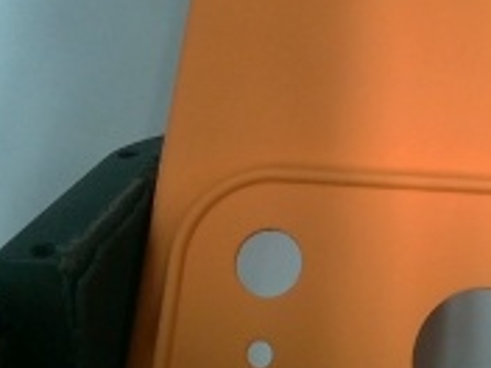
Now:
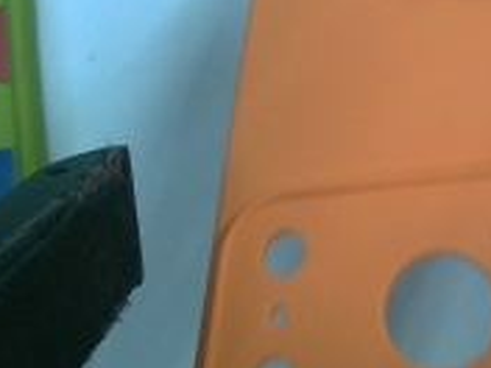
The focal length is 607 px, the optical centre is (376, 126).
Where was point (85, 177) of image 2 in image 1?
on the gripper
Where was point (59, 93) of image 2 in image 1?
out of view
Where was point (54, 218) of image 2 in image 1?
on the gripper
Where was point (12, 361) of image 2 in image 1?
on the gripper
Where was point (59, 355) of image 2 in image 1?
on the gripper
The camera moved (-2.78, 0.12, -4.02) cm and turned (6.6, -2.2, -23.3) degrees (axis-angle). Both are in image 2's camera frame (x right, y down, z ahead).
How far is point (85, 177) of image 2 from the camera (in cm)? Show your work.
Same point in image 1: it moves with the camera, so can't triangulate
Depth by eye ≈ 7.6 cm
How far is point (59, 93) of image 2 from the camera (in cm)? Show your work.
Same point in image 1: out of view, so can't triangulate
Depth by eye ≈ 19.1 cm
